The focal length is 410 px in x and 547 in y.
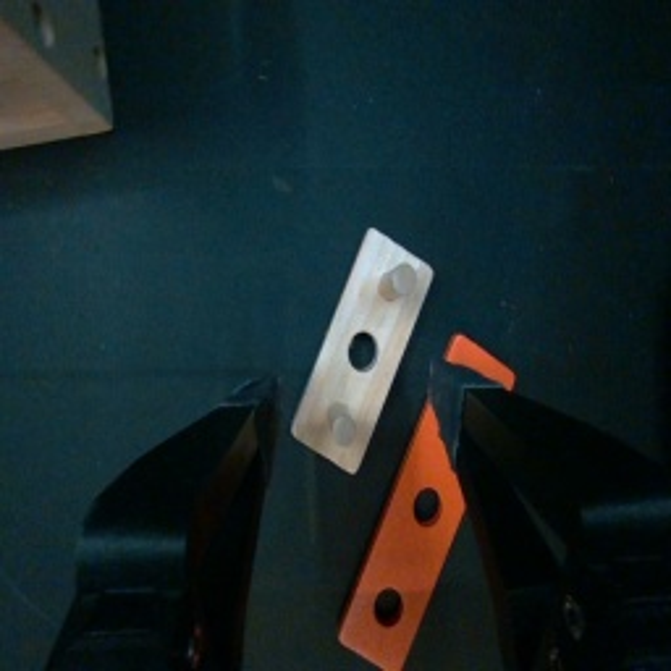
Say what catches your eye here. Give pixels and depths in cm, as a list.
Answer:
- pale strip (360, 347): 18.7 cm
- orange strip (420, 536): 18.5 cm

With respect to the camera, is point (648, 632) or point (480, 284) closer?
point (648, 632)

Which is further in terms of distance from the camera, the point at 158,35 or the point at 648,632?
the point at 158,35

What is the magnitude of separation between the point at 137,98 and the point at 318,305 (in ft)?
0.348

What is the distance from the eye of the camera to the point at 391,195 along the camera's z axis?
0.186 metres

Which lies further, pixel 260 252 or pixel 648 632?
pixel 260 252

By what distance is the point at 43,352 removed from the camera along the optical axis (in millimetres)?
181

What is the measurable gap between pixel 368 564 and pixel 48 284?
0.170 metres

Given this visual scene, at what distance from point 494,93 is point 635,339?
10.8 centimetres

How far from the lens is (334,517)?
7.34 inches

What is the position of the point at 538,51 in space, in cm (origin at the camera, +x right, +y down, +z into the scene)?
(9.2, -9.7, 18.7)

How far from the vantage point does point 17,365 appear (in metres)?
0.181

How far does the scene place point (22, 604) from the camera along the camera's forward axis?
0.596 ft

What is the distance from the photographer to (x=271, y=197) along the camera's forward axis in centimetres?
18.4

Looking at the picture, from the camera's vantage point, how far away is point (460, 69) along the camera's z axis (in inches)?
7.33

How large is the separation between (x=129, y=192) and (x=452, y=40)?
0.505ft

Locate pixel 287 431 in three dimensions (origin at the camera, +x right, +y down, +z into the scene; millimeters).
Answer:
(-23, 33, 185)

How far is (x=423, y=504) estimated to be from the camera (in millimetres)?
188
